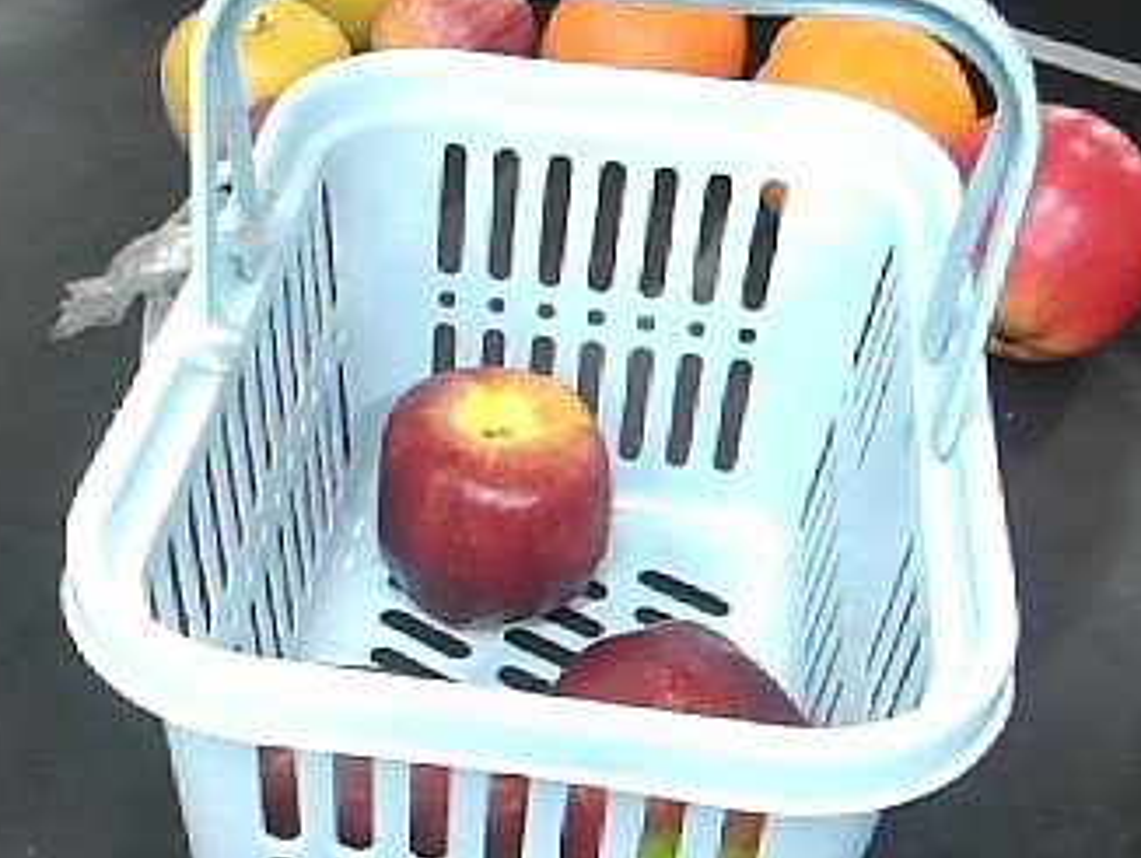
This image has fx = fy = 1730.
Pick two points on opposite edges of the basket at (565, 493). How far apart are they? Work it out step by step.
True size ≈ 19.3 cm
Edges: (99, 450), (1001, 534)
Size in the image = √((1001 - 99)² + (534 - 450)²) = 906 px
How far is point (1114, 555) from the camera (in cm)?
60.9
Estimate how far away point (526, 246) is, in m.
0.53
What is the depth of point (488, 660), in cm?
52.0
